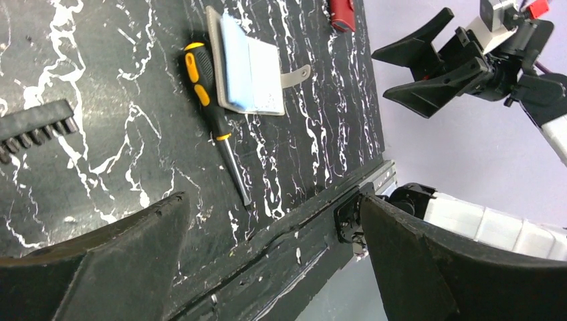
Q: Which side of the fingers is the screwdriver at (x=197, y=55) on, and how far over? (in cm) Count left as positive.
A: 7.8
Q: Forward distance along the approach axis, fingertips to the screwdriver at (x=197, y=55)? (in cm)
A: 18.5
